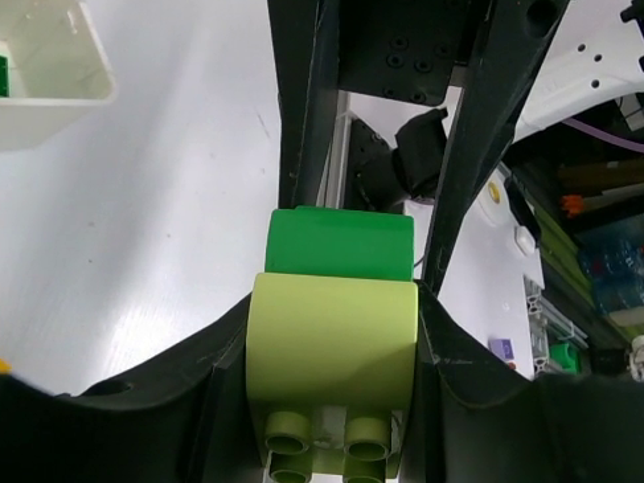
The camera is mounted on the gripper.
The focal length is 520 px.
The spot at pixel (253, 305): less than 8 cm from camera? True or false? Answer: False.
Looking at this photo, would you say the white tray at pixel (61, 65) is nearer to the camera than the dark green brick at pixel (339, 246)? True or false? Answer: False.
depth from camera for the light green brick at pixel (331, 343)
Round it. Answer: 10 cm.
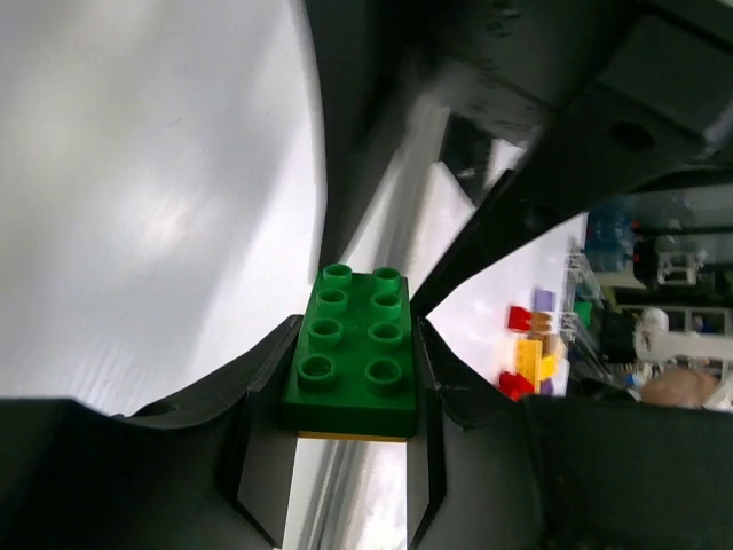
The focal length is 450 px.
The yellow lego at pixel (349, 437): less than 20 cm from camera? True or false? Answer: True.
Looking at this photo, would you say the spot at pixel (33, 165) is nearer to the camera than the green lego at pixel (351, 338)? True or false? Answer: False.
depth from camera for the spot at pixel (433, 245)
Round it. Answer: 44 cm.
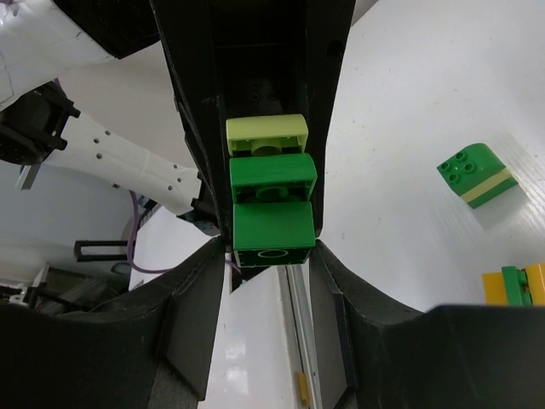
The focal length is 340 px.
The dark green brick at pixel (271, 223): less than 5.8 cm from camera? True or false? Answer: False.
Looking at this photo, would you say the spot at pixel (58, 33) is nearer to the camera than the spot at pixel (342, 189)? True or false? Answer: True.
depth from camera for the spot at pixel (73, 29)
Round it. Answer: 23 cm.
